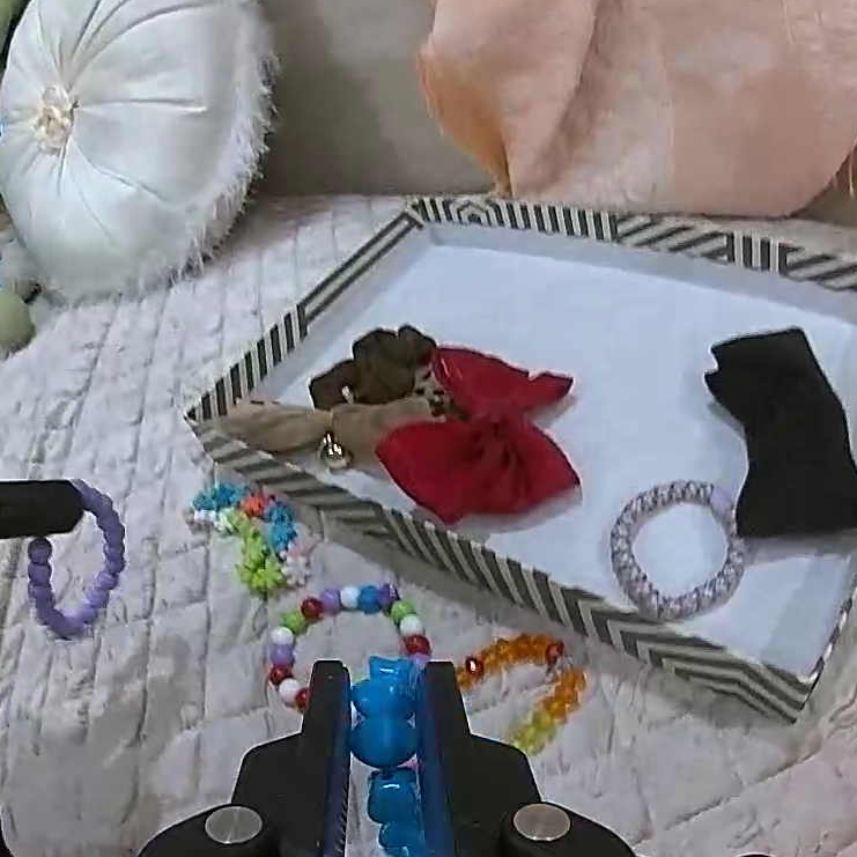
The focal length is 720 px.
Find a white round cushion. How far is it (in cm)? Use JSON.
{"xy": [132, 108], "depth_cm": 50.7}
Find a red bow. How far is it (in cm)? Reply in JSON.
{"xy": [486, 463], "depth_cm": 29.9}
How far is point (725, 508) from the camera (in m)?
0.26
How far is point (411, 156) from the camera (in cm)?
57.9
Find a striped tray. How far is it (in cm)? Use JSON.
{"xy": [505, 296], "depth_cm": 40.6}
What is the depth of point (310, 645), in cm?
29.6
